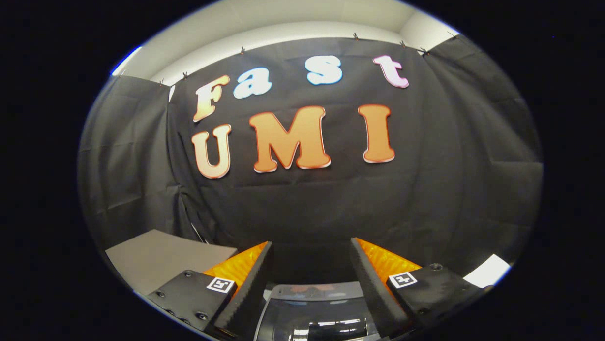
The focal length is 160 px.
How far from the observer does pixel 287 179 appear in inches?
30.27

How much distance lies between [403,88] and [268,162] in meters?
0.883

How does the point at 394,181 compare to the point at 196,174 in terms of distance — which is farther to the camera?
the point at 196,174

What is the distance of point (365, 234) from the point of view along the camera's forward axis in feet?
2.423

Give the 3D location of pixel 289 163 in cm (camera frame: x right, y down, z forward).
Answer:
(-6.0, -3.9, 75.6)

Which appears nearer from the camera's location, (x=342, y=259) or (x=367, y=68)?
(x=367, y=68)

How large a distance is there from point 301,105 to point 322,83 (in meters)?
0.187

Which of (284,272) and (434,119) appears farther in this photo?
(284,272)

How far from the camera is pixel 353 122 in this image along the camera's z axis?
0.692 m

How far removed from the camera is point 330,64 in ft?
2.238

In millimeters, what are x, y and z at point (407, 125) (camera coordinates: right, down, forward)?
(529, -268, 650)

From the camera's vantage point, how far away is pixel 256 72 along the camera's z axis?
74.5 centimetres

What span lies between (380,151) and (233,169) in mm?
757

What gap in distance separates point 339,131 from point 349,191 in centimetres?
33.1

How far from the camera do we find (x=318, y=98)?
27.64 inches

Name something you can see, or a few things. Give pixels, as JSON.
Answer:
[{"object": "black cloth wall", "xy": [458, 167]}, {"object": "washing machine", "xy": [313, 315]}]

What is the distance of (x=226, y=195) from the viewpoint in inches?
32.95

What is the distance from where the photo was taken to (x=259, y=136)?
0.756 meters
